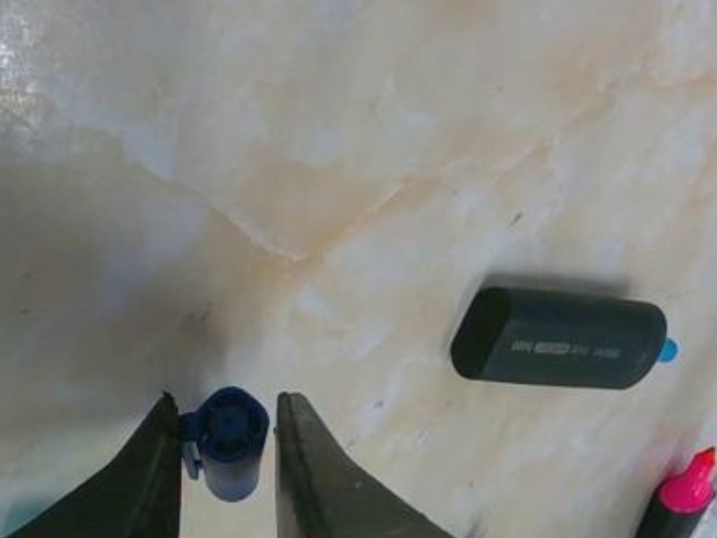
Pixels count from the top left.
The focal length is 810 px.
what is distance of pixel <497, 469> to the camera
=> 25.5 centimeters.
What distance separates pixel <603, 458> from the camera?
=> 30.5 centimeters.
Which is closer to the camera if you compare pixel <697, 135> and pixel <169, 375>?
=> Pixel <169, 375>.
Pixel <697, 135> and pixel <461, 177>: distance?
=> 9.2 centimeters.
